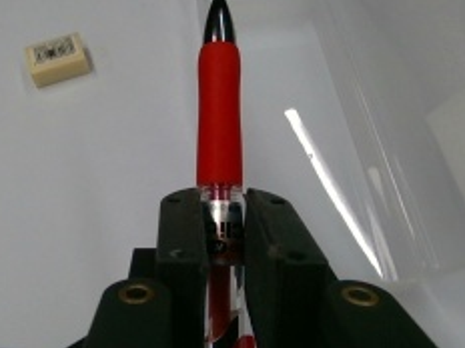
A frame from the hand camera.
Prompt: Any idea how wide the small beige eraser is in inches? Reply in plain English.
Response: About 1.2 in across.

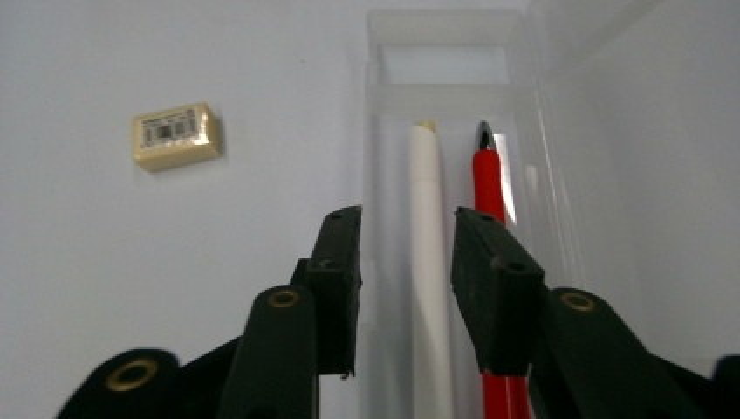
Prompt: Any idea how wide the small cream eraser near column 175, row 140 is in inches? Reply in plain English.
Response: About 0.9 in across.

